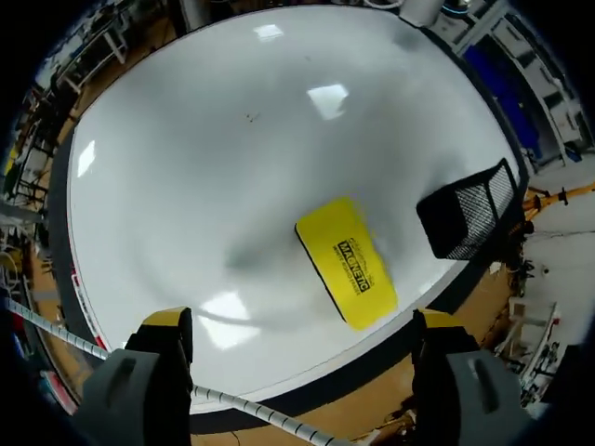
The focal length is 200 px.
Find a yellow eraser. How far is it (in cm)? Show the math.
Location: (333, 234)
Endpoints: (321, 278), (375, 250)
Apparent size = √((375 − 321)² + (278 − 250)²) = 61 px
Physical size ≈ 4.9 cm
Depth = focal length × physical size ÷ apparent size = 200 × 4.9 ÷ 61 = 16.1 cm
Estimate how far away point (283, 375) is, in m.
0.159
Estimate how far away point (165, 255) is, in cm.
15.8
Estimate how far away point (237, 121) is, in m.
0.177
